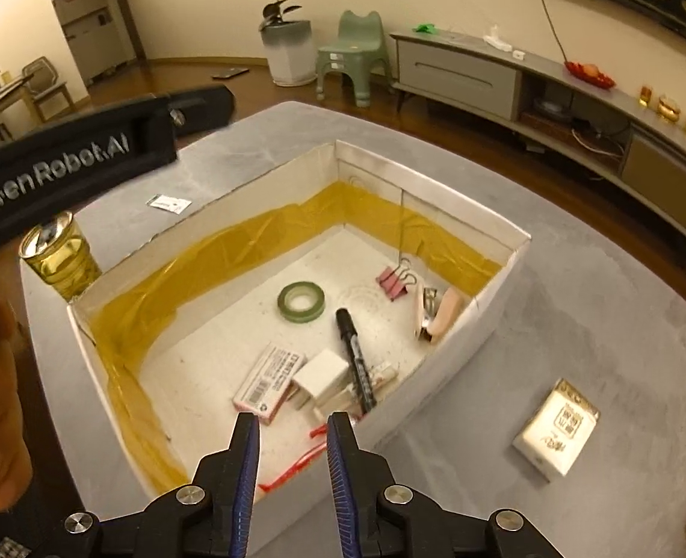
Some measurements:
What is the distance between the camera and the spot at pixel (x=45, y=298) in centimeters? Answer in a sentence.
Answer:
The spot at pixel (x=45, y=298) lies at roughly 41.9 cm from the camera.
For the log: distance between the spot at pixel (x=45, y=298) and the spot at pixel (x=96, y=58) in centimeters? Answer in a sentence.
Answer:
The straight-line distance between the spot at pixel (x=45, y=298) and the spot at pixel (x=96, y=58) is 552.6 cm.
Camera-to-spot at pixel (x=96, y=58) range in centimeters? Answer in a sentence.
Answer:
From where the picture was taken, the spot at pixel (x=96, y=58) is about 375.4 cm away.
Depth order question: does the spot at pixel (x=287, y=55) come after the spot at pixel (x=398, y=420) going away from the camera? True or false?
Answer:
true
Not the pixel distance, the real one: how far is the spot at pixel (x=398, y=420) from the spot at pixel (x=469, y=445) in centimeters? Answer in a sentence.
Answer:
The straight-line distance between the spot at pixel (x=398, y=420) and the spot at pixel (x=469, y=445) is 8.0 cm.
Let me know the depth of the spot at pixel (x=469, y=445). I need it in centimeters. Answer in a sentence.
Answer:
The image puts the spot at pixel (x=469, y=445) at a depth of 27.2 cm.
